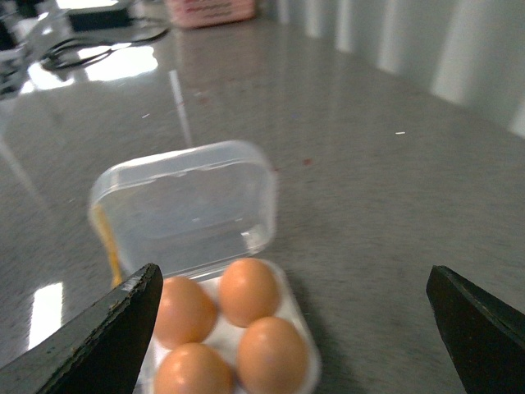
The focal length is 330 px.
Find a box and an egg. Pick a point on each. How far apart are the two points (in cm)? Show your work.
Box: pixel (299, 327), depth ~ 19.5 cm
Egg: pixel (271, 355), depth ~ 16.8 cm
Difference across the image ~ 1.8 cm
Depth difference = 19.5 - 16.8 = 2.7 cm
Straight-line distance = sqrt(difference across the image**2 + depth difference**2) = sqrt(1.8**2 + 2.7**2) = 3.2 cm
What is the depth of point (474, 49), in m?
0.45
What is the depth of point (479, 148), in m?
0.40
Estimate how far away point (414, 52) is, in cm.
54.6
